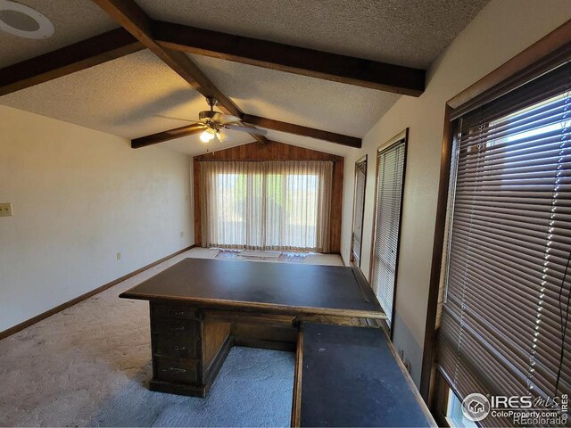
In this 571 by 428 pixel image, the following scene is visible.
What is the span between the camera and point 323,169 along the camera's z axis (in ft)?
17.5

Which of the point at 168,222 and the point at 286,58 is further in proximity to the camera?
the point at 168,222

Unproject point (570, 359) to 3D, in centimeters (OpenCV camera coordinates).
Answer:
(75, 38, 64)

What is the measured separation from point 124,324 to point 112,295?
0.89 m

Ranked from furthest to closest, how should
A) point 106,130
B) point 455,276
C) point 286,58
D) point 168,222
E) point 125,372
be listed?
point 168,222 > point 106,130 > point 125,372 > point 286,58 > point 455,276

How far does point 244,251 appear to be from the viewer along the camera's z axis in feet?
18.5

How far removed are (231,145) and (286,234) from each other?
7.85 feet

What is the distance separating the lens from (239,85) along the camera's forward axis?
2.40 m

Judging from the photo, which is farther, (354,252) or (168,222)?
(168,222)

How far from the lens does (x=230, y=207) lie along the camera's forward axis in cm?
578

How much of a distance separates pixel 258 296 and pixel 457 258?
3.74 ft

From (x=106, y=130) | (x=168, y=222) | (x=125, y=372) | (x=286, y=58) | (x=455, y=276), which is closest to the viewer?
(x=455, y=276)

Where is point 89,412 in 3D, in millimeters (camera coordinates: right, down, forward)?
(-1328, 1346, 1651)

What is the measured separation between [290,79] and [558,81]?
168 centimetres

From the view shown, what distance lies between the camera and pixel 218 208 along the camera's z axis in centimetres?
584

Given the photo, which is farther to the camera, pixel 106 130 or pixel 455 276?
pixel 106 130

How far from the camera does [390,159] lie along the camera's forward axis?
7.07ft

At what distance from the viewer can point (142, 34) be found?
1.46 metres

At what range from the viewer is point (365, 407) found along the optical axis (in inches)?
35.5

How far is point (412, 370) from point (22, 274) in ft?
12.0

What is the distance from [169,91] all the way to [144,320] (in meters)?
2.53

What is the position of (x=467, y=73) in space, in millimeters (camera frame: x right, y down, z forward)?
(801, -620, 1074)

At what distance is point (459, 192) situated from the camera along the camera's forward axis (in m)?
1.17
